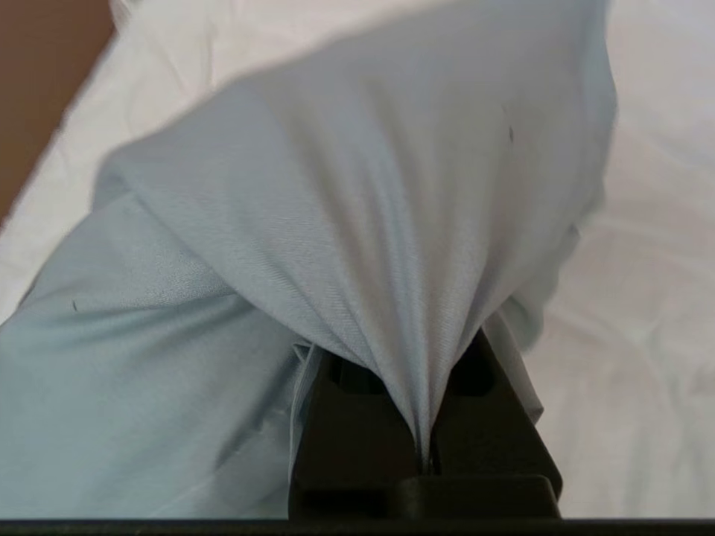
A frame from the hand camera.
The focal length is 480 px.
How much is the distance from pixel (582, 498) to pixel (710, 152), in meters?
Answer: Looks like 0.396 m.
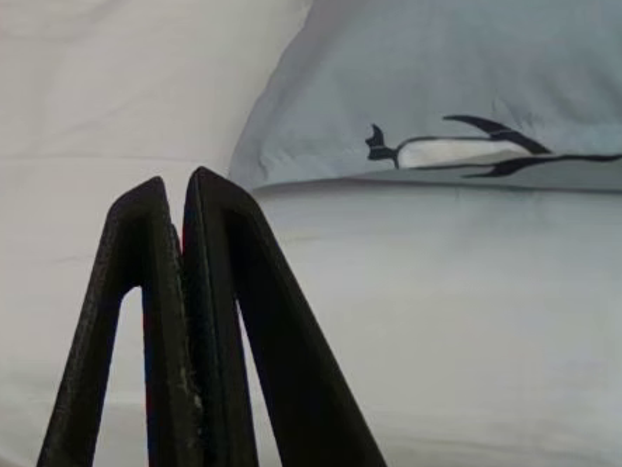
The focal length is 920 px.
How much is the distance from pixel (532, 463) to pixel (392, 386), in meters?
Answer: Looks like 0.074 m.
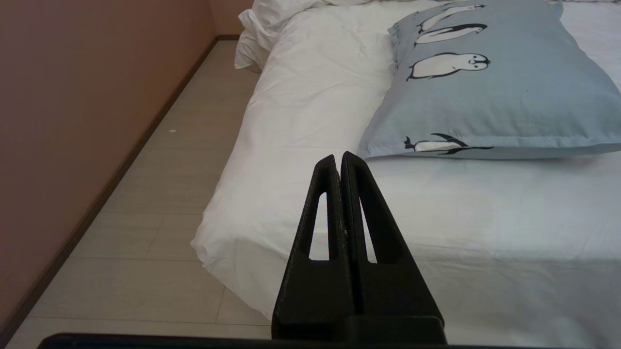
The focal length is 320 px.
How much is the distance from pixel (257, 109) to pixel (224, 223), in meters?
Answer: Looks like 0.281 m.
